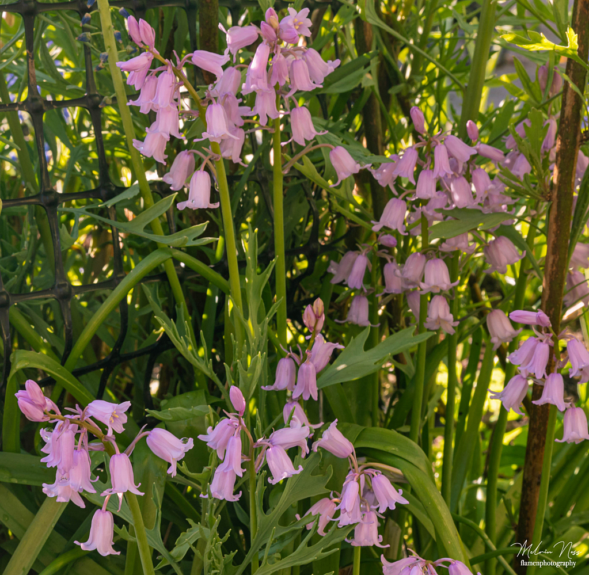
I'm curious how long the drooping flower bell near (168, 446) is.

0.017 m

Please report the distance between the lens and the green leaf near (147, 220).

0.400 m

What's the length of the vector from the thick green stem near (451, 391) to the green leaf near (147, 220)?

0.210 m

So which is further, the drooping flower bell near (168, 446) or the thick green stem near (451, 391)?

The thick green stem

